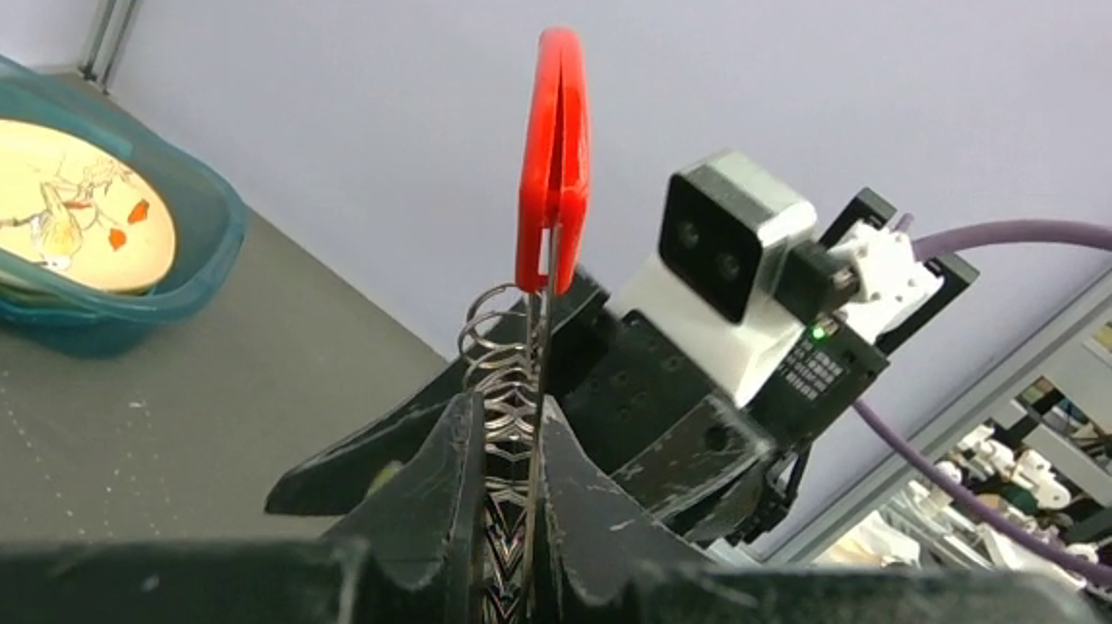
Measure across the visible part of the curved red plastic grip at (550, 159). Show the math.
Real size ≈ 1.0 cm
Endpoints: (523, 158), (587, 162)
Size in pixels = √((587 - 523)² + (162 - 158)²) = 64 px
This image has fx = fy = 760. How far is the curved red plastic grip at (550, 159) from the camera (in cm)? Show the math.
Depth = focal length × real size / size in pixels = 760 × 1.0 / 64 = 11.9 cm
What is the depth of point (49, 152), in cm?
64.4
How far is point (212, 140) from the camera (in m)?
0.919
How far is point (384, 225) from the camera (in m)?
0.881
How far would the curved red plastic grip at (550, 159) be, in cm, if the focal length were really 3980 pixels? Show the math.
Depth = focal length × real size / size in pixels = 3980 × 1.0 / 64 = 62.2 cm
